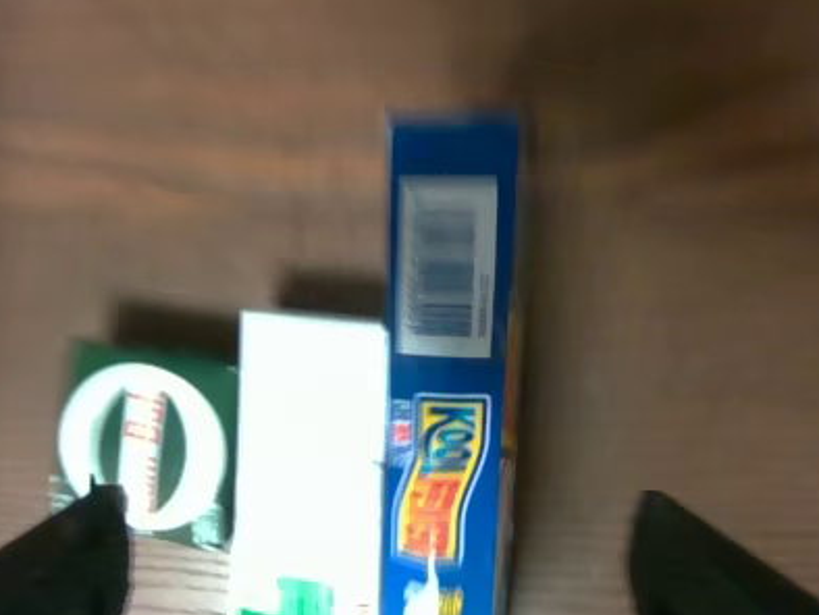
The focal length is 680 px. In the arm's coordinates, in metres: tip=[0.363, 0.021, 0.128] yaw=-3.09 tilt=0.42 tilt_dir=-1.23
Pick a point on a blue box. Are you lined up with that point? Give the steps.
Blue box: at (456, 237)
Spot straight below the gripper: (403, 467)
Error right in the picture ≈ 0.010 m
Error up in the picture ≈ 0.046 m
Picture right, in the arm's axes = (cos(yaw), sin(yaw)) = (cos(-3.09), sin(-3.09)) = (-0.999, -0.052)
Picture up, in the arm's axes = (-sin(yaw), cos(yaw)) = (0.052, -0.999)
Move = error right × picture right + error up × picture up = 0.010 × (-0.999, -0.052) + 0.046 × (0.052, -0.999) = (-0.008, -0.046) m
Target = tip + move = (0.363, 0.021) + (-0.008, -0.046) = (0.355, -0.025) m
Length of the move = √((-0.008)² + (-0.046)²) = 0.047 m
Lined up (within 0.02 m)? 0.047 ≥ 0.02, so no
